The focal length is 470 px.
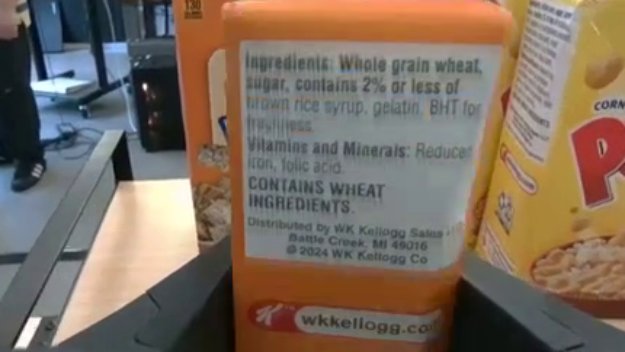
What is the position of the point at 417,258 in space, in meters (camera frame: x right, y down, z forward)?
(0.017, 0.013, 0.076)

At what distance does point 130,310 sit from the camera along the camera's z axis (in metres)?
0.068

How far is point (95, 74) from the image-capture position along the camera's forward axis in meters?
3.527

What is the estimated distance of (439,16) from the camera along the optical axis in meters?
0.063

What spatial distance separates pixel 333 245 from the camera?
0.076 m

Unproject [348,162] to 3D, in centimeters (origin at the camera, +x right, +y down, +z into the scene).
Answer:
(0.5, -0.2, 7.1)

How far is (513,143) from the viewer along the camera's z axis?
18.1 cm

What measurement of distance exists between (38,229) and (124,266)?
213.6 centimetres

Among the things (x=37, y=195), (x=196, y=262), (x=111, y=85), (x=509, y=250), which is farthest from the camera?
(x=111, y=85)

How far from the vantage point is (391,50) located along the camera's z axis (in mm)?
64

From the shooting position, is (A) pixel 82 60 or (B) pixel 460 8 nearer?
(B) pixel 460 8

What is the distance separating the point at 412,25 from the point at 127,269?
0.183 m

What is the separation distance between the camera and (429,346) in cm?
8.1

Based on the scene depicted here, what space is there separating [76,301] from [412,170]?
16.8 cm

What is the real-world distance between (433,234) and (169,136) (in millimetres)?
2840

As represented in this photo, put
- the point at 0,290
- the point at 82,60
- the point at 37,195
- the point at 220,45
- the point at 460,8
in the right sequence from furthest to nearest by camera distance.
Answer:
1. the point at 82,60
2. the point at 37,195
3. the point at 0,290
4. the point at 220,45
5. the point at 460,8

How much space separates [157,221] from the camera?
24.1 cm

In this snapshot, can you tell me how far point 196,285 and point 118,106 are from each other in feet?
11.733

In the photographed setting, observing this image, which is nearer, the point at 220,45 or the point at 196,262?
the point at 196,262

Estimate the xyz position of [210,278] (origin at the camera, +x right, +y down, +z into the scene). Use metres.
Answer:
(-0.018, 0.018, 0.081)

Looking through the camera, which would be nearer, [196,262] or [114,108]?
[196,262]

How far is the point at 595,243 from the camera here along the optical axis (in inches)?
6.83
